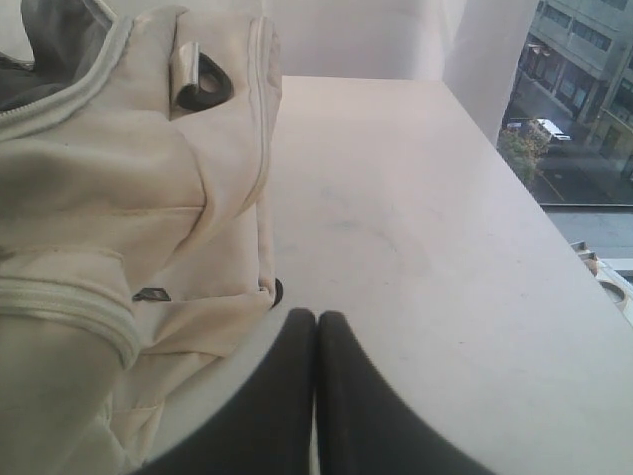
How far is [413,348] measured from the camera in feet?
1.06

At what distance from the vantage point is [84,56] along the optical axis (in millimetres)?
363

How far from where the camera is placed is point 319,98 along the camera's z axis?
643mm

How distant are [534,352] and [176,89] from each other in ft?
0.89

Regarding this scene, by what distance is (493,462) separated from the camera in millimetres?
266

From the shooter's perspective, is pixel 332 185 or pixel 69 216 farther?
pixel 332 185

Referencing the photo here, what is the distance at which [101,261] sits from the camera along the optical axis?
175 mm

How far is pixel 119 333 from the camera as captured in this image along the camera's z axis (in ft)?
0.57

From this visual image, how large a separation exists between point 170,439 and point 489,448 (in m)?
0.17

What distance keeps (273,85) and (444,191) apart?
0.786 ft

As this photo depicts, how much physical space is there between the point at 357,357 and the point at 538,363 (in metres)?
0.27

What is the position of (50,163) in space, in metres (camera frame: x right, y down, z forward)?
(-0.092, -0.026, 0.171)

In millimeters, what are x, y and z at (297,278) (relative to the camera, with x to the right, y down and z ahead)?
(-14, 30, 367)

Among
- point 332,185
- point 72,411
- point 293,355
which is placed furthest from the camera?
point 332,185

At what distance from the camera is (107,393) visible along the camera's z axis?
0.18 m

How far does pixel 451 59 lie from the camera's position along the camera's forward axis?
0.74 meters

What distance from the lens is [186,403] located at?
0.28 meters

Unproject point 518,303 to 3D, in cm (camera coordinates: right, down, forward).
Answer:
(14.6, 4.8, 36.2)

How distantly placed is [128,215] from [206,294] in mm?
150

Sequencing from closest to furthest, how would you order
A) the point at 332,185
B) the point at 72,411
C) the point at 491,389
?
the point at 72,411 → the point at 491,389 → the point at 332,185

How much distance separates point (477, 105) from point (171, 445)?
0.70m

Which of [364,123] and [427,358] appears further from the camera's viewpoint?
[364,123]

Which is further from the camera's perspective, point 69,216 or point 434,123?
point 434,123
